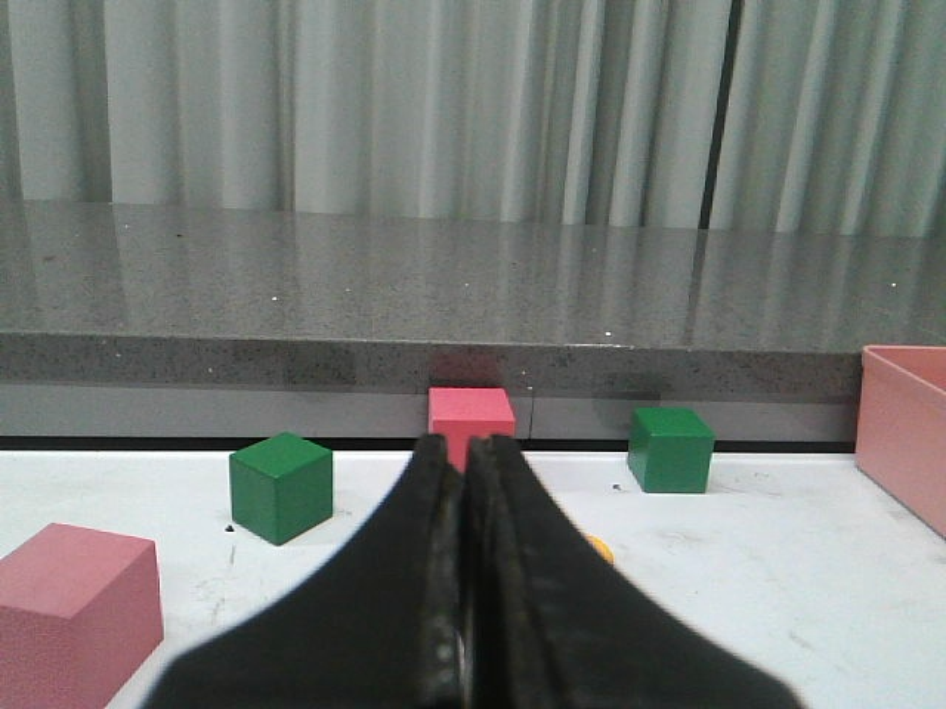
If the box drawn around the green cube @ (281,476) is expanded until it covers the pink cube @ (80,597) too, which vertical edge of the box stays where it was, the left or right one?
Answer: right
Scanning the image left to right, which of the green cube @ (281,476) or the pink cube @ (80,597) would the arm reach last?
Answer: the green cube
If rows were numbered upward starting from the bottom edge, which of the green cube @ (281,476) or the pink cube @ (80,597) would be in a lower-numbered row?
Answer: the pink cube
